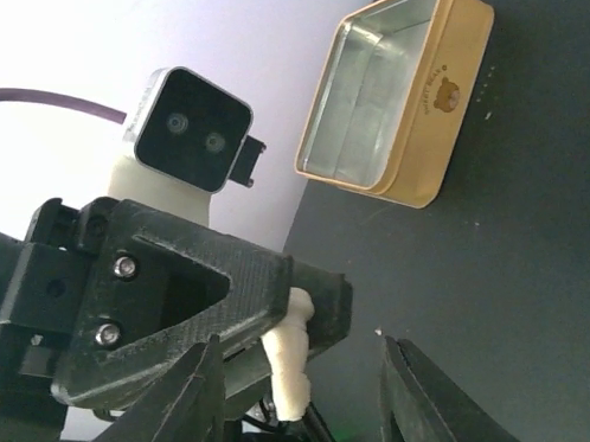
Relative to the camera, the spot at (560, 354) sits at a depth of 0.261 m.
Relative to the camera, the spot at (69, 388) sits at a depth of 0.138 m.
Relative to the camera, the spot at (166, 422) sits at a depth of 0.062 m.
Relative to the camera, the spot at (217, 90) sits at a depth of 0.188 m.
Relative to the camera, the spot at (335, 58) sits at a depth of 0.524 m.
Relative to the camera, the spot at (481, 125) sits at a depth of 0.360 m.
